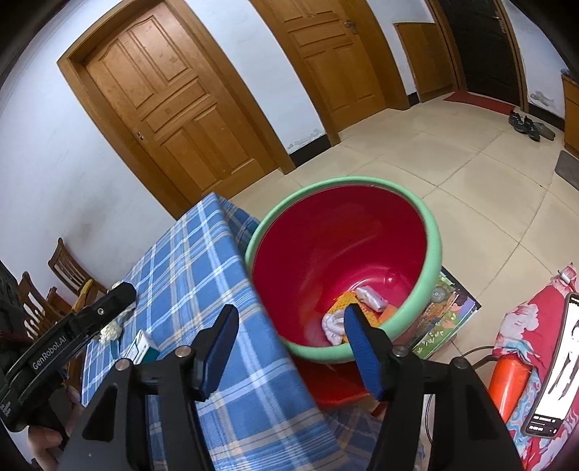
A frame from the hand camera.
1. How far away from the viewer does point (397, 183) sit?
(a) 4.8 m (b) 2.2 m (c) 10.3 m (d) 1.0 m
(d) 1.0 m
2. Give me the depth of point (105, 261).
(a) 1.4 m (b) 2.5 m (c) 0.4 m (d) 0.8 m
(a) 1.4 m
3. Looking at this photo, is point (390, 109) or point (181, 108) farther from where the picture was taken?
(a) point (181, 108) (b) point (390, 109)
(b) point (390, 109)
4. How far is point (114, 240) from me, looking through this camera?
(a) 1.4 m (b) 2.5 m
(a) 1.4 m
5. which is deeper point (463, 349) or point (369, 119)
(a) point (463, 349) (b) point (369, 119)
(b) point (369, 119)
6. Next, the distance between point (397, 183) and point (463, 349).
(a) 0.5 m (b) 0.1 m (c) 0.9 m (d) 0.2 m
(c) 0.9 m
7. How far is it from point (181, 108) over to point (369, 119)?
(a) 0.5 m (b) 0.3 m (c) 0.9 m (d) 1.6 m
(d) 1.6 m
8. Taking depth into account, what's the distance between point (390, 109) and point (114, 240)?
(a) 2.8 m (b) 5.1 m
(a) 2.8 m
